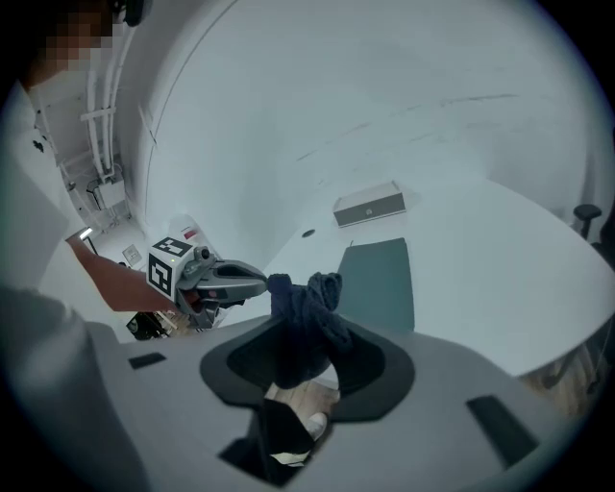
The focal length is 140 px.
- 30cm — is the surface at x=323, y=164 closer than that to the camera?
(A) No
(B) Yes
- A
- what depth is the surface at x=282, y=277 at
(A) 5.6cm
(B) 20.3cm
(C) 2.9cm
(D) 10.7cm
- D
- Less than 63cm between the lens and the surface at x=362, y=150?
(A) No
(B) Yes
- B
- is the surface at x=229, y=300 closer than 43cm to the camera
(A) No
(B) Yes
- B
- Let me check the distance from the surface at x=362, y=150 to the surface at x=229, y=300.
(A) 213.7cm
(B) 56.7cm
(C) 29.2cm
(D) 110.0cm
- B
